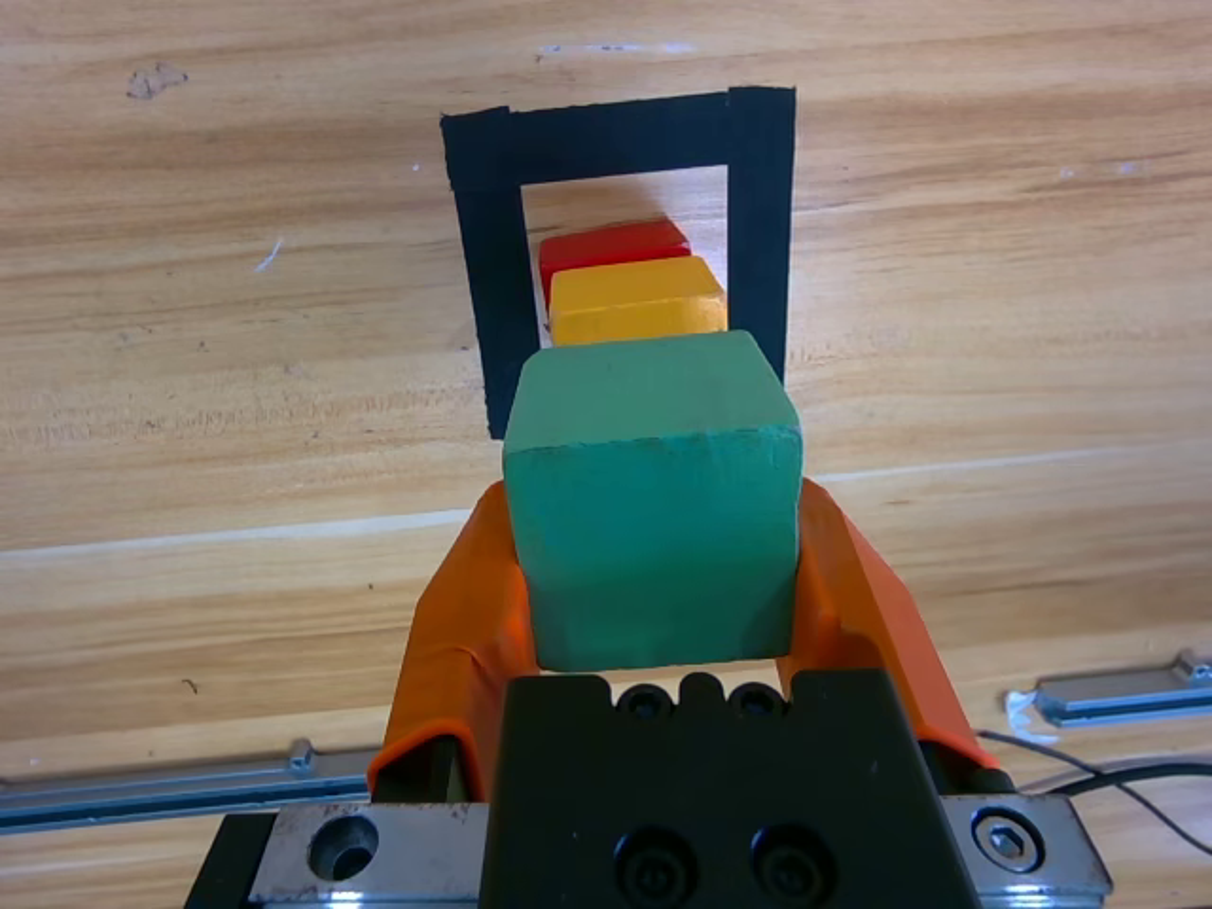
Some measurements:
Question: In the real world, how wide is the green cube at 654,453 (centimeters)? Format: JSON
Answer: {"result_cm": 3.9}

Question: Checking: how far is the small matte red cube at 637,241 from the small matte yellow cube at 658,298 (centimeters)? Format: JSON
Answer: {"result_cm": 7.1}

